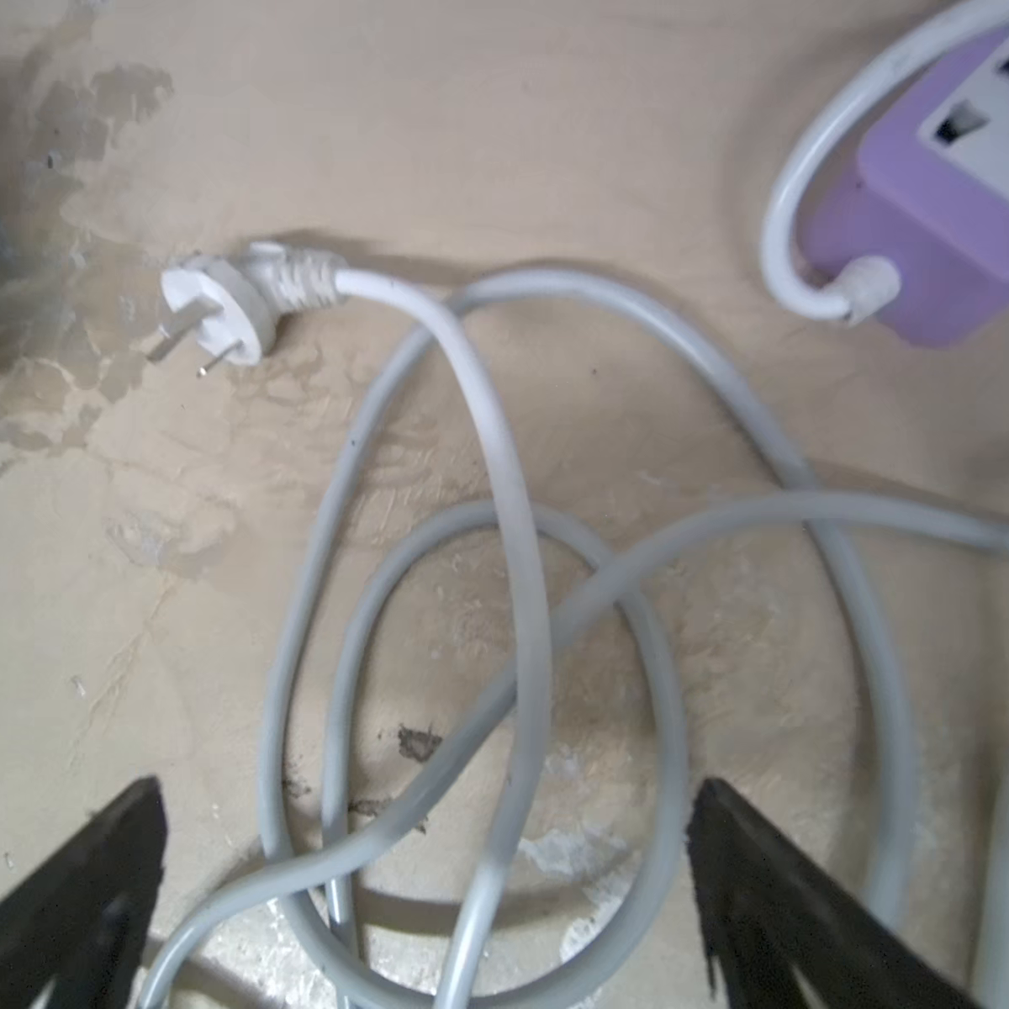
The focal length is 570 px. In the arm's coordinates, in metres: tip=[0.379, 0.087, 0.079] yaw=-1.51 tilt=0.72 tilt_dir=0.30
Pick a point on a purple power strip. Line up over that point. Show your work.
Purple power strip: at (905, 208)
Where the gripper would land: (464, 776)
Gap right in the image ≈ 0.102 m
Gap up in the image ≈ 0.118 m
Image right, in the arm's axes = (cos(yaw), sin(yaw)) = (cos(-1.51), sin(-1.51)) = (0.061, -0.998)
Image up, in the arm's axes = (-sin(yaw), cos(yaw)) = (0.998, 0.061)
Move = gap right * image right + gap up * image up = 0.102 * (0.061, -0.998) + 0.118 * (0.998, 0.061) = (0.124, -0.095) m
Target = tip + move = (0.379, 0.087) + (0.124, -0.095) = (0.503, -0.008) m
Distance to move = sqrt(0.124^2 + (-0.095)^2) = 0.156 m
Already lined up (within 0.02 m)? 0.156 >= 0.02, so no
